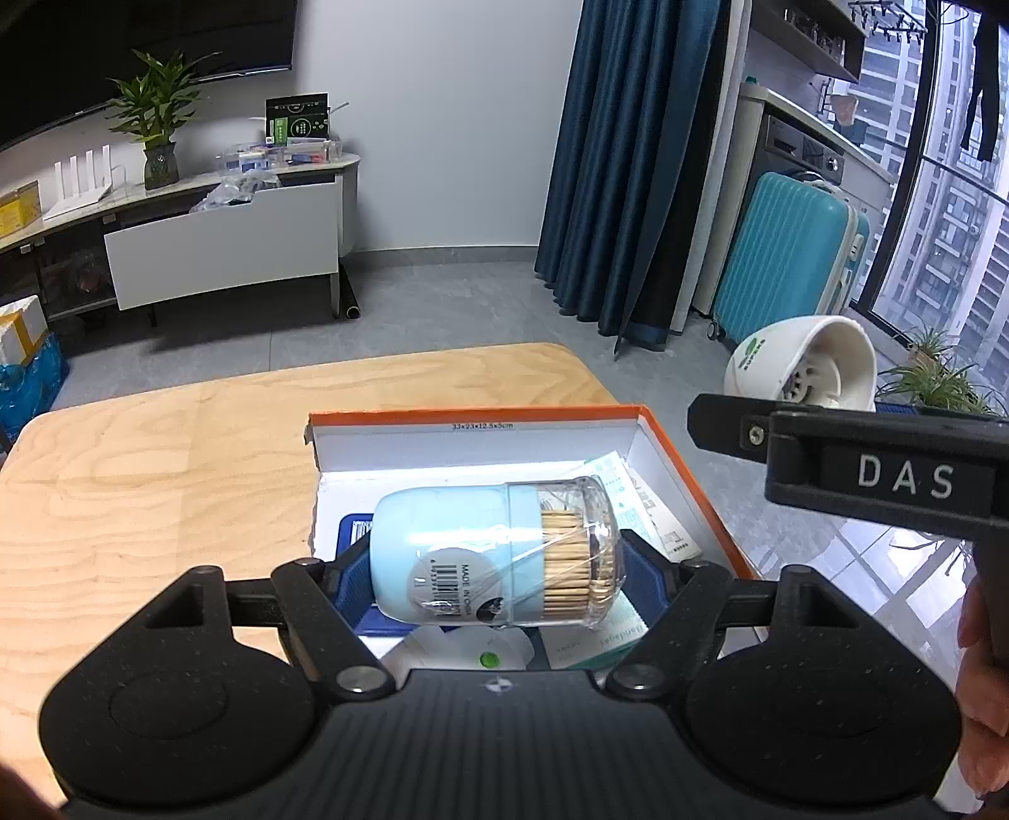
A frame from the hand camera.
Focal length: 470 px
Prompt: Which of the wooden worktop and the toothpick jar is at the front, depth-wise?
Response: The toothpick jar

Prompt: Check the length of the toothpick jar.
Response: 7.1 cm

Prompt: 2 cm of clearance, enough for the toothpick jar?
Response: Nope

